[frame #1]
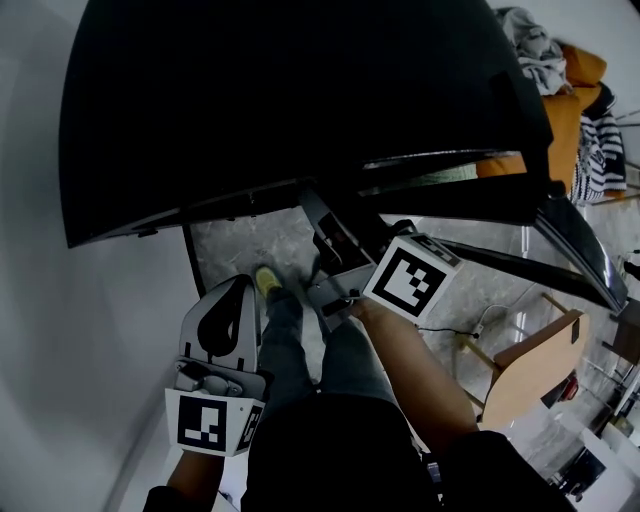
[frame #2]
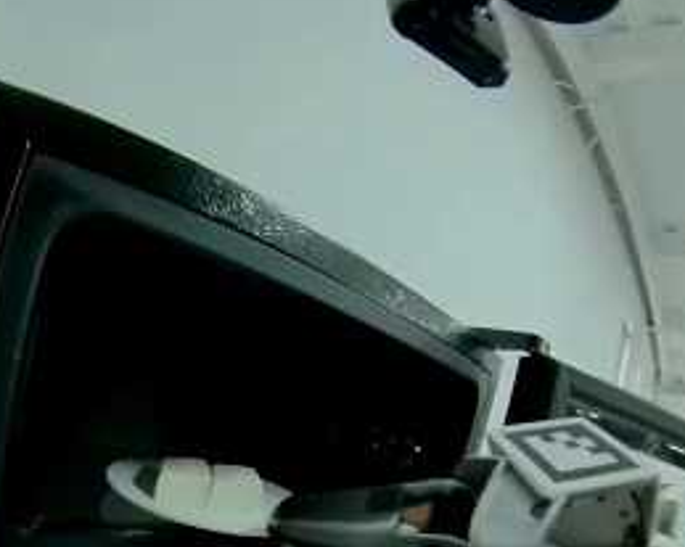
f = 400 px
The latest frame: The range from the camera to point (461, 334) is 29.2 cm.
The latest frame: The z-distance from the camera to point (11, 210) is 10.5 cm.
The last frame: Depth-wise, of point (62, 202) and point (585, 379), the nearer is point (62, 202).
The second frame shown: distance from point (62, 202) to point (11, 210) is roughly 1.6 cm
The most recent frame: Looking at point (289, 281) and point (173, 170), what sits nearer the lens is point (173, 170).
